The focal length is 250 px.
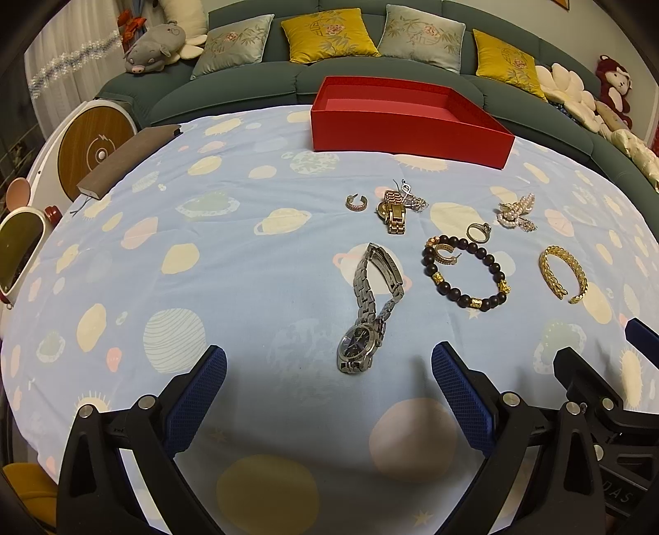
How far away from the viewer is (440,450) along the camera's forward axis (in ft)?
0.318

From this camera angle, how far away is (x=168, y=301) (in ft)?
0.500

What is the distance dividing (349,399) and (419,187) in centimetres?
19.0

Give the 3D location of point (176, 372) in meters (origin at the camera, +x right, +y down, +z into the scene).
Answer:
(-0.092, 0.057, 0.124)

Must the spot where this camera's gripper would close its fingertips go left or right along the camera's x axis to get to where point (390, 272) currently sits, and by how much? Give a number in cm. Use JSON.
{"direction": "right", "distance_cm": 3.8}

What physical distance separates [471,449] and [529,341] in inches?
3.18

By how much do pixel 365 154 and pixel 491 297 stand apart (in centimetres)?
19.4

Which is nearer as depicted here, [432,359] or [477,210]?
[432,359]

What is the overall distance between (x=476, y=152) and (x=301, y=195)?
0.682ft

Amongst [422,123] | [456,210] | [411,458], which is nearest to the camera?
[411,458]

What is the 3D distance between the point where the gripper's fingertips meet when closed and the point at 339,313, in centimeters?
2.1

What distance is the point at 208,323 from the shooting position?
143 mm

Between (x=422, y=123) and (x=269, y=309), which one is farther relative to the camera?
(x=422, y=123)

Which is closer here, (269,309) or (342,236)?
(269,309)

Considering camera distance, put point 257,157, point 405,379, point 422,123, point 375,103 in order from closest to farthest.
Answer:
1. point 405,379
2. point 422,123
3. point 257,157
4. point 375,103

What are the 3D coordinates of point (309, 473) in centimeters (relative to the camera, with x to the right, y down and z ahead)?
(-1.0, 9.4, 9.4)

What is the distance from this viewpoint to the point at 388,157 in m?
0.248

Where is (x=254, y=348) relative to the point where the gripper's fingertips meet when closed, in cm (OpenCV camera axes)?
(-4.2, 0.6, 0.4)

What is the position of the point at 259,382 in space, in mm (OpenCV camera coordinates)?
(-38, 56, 123)

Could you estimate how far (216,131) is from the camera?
33.0 centimetres

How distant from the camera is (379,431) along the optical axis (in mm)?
106

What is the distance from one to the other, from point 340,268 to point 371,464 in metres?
0.117

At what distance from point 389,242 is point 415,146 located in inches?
5.69

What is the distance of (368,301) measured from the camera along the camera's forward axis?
145 mm

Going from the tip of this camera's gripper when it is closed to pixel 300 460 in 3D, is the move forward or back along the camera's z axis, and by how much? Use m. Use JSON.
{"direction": "back", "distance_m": 0.032}

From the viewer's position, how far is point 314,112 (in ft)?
0.714

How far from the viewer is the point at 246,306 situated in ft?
0.493
